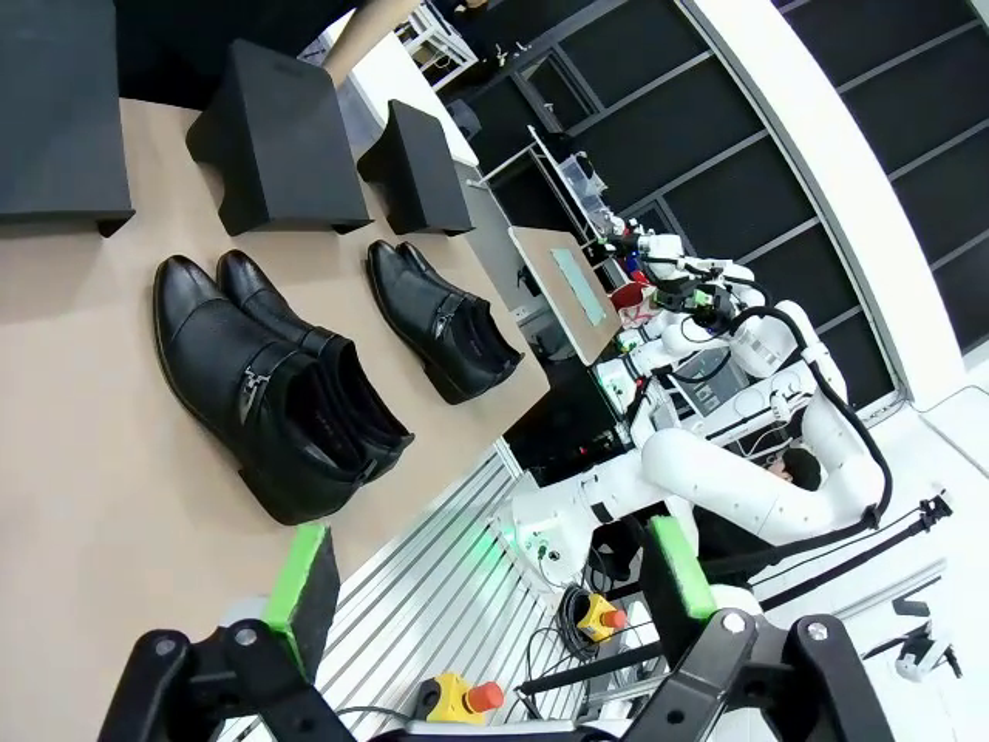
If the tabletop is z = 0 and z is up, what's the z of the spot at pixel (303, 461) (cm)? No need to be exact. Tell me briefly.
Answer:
Its height is 8 cm.
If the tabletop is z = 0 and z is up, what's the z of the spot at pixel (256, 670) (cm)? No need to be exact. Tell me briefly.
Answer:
It's 29 cm up.
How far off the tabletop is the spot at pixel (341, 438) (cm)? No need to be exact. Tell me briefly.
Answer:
Its height is 9 cm.
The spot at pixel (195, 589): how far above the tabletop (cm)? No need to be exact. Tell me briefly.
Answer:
It's 0 cm up.
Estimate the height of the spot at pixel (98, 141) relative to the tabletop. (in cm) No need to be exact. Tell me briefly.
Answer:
It's 8 cm up.
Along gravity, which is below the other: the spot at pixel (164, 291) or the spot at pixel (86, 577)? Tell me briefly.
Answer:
The spot at pixel (86, 577) is lower.
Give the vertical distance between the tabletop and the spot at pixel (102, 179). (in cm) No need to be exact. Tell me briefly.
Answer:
It's 7 cm up.
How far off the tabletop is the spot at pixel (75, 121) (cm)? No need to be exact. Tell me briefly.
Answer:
It's 9 cm up.
